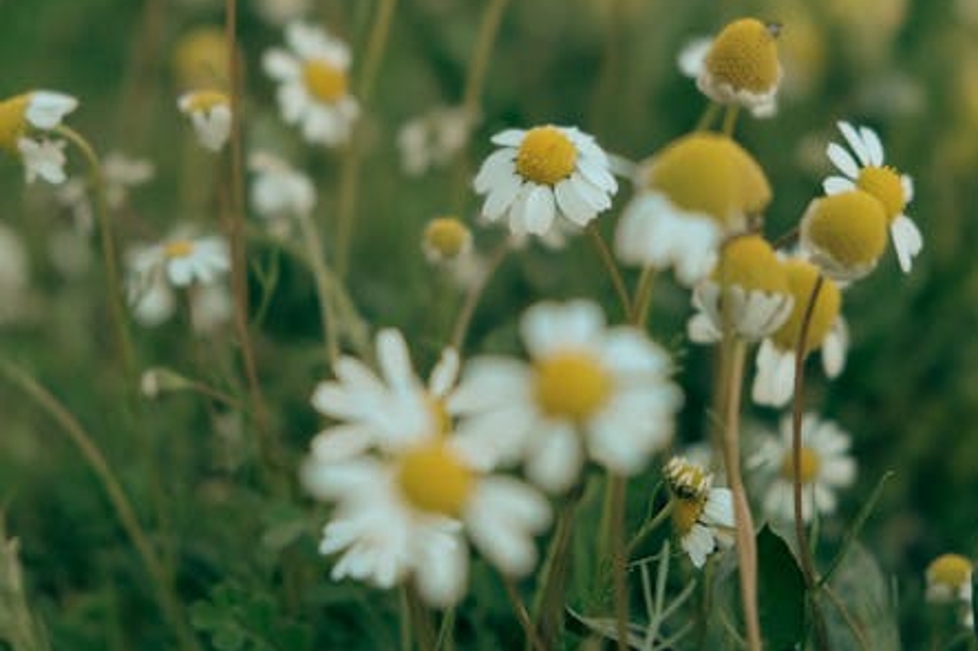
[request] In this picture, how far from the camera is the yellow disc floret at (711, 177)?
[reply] 170 millimeters
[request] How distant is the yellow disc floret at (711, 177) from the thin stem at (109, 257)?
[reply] 72 millimeters
